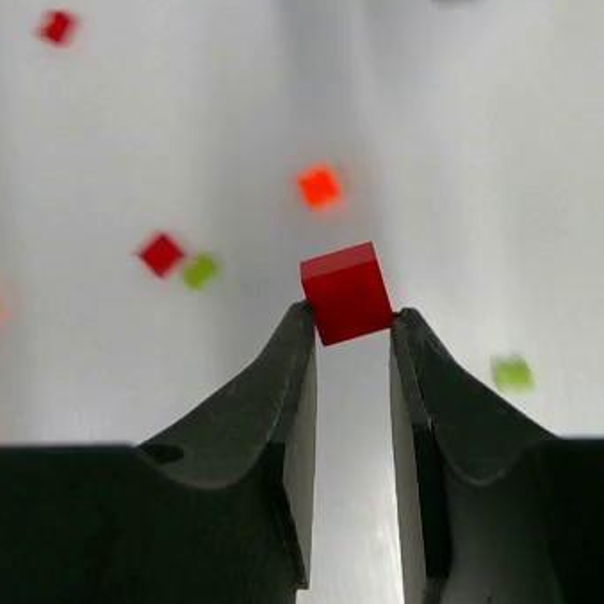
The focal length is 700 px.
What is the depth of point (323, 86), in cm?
34.2
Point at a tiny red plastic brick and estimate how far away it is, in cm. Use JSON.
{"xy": [344, 287], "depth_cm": 14.1}
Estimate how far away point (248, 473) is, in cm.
6.5
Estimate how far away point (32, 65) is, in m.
0.34
